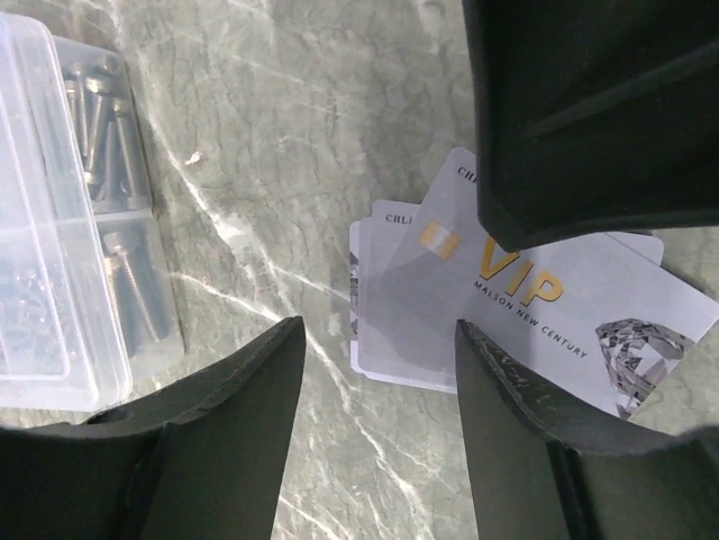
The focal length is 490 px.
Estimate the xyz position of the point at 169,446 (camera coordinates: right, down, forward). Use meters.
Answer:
(-0.024, 0.022, 0.064)

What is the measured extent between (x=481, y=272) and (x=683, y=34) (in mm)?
98

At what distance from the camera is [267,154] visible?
0.178 m

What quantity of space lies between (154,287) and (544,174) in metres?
0.168

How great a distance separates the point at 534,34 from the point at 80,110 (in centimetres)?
17.3

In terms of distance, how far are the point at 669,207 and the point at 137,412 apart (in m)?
0.091

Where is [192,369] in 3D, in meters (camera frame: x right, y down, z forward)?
(-0.072, 0.043, 0.216)

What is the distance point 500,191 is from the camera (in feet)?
0.331

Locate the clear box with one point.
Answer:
[14, 203]

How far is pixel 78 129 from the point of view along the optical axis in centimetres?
18.7

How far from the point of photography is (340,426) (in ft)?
0.614

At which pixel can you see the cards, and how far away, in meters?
[553,304], 0.143 meters

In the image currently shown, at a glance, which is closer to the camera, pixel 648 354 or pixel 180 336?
pixel 648 354

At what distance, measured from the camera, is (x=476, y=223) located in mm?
149

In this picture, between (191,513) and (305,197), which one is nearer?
(191,513)

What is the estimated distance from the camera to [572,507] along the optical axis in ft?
0.172

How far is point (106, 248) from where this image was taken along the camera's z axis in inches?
7.49

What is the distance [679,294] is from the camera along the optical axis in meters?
0.128

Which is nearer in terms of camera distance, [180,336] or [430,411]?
[430,411]
